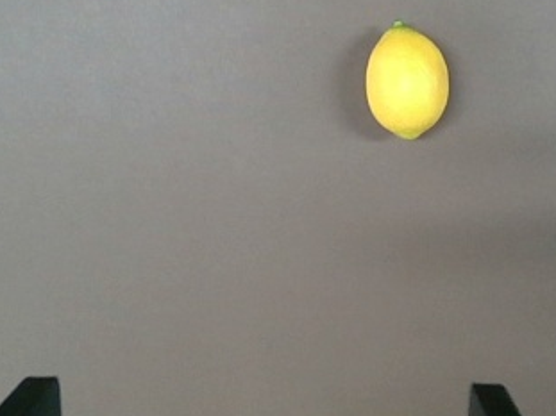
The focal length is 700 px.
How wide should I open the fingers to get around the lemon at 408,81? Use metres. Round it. Around 0.07 m
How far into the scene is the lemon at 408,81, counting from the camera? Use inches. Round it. Around 21 in
